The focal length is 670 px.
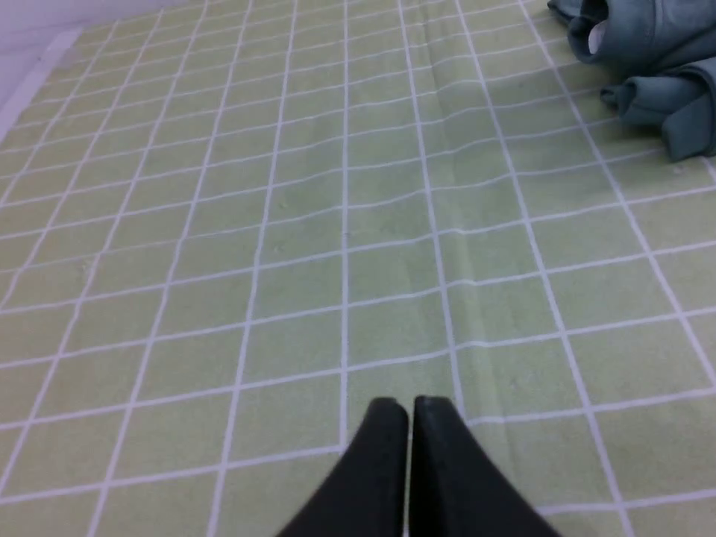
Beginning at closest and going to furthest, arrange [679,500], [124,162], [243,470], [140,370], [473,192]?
[679,500] → [243,470] → [140,370] → [473,192] → [124,162]

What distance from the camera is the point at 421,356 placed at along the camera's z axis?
28.4 centimetres

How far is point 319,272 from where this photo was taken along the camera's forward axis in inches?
13.39

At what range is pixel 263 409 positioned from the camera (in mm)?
282

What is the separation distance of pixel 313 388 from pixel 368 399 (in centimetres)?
2.6

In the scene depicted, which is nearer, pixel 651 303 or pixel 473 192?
pixel 651 303

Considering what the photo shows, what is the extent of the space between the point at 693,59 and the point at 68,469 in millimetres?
361

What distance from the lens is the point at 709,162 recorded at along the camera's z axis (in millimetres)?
337

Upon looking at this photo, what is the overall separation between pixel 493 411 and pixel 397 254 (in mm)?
107

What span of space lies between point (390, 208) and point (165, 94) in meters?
0.267

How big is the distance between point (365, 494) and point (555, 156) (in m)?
0.320

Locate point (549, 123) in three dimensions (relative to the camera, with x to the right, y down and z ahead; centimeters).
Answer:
(11.4, -8.6, 39.6)

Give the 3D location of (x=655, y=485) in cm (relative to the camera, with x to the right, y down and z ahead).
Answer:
(9.9, 7.2, 22.0)

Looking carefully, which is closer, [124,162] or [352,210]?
[352,210]

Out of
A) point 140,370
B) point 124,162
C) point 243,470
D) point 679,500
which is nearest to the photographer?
point 679,500

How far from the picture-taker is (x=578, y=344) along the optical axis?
0.887 ft

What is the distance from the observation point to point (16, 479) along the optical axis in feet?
0.930

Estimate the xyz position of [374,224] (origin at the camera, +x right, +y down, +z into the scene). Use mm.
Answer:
(9, -24, 360)

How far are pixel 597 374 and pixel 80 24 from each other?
26.64 inches

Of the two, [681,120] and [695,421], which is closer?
[695,421]

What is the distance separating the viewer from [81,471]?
0.916 feet

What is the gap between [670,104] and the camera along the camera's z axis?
0.330 metres

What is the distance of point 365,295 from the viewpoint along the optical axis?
32.0 centimetres
